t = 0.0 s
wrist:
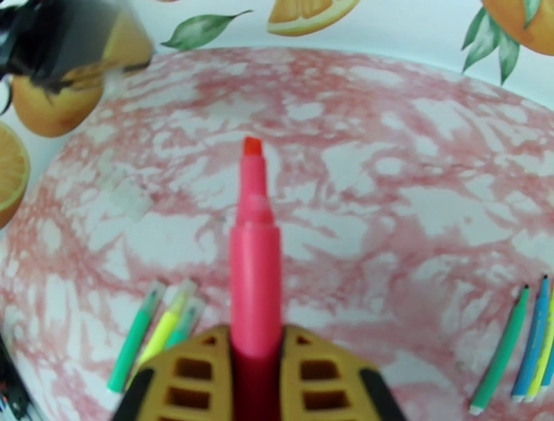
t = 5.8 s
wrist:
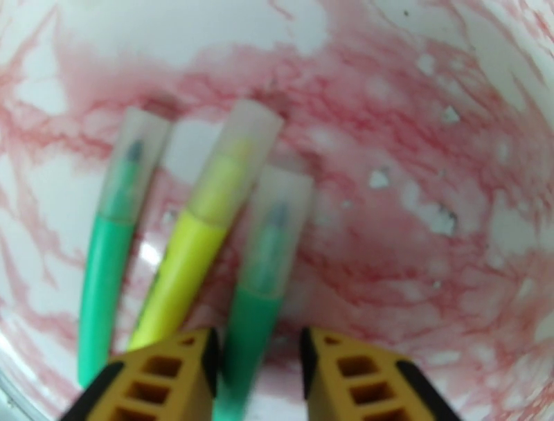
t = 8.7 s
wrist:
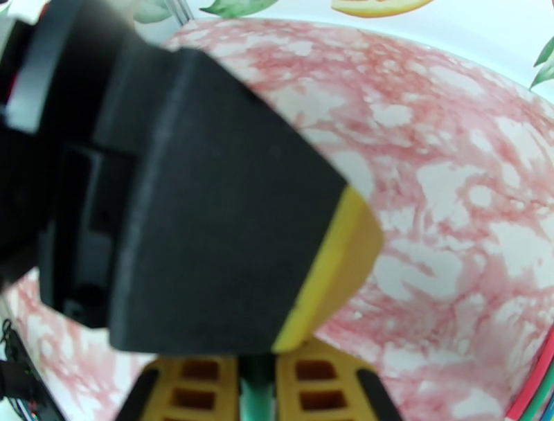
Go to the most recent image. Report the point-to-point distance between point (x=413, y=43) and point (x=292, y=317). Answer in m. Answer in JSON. {"value_m": 0.446}
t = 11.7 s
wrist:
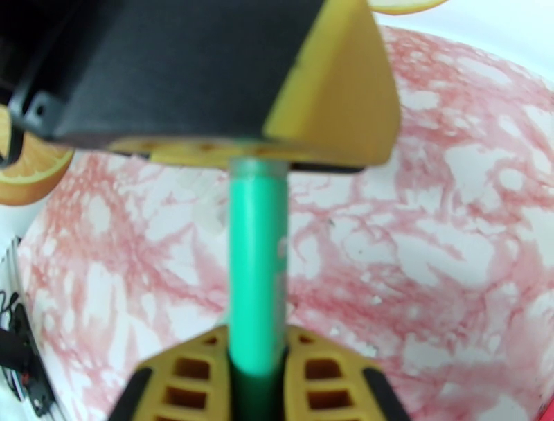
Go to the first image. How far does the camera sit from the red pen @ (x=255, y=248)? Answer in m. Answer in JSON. {"value_m": 0.074}
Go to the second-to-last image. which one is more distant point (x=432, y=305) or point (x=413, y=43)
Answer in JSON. {"value": "point (x=413, y=43)"}
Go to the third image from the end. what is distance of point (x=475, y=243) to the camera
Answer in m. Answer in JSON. {"value_m": 0.083}
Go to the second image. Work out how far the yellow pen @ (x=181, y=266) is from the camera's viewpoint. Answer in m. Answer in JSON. {"value_m": 0.081}
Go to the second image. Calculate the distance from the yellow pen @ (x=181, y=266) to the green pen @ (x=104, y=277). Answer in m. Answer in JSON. {"value_m": 0.033}
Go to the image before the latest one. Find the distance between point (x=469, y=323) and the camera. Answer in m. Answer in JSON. {"value_m": 0.174}
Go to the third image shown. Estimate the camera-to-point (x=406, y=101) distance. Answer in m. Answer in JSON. {"value_m": 0.293}
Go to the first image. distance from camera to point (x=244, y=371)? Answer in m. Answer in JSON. {"value_m": 0.071}
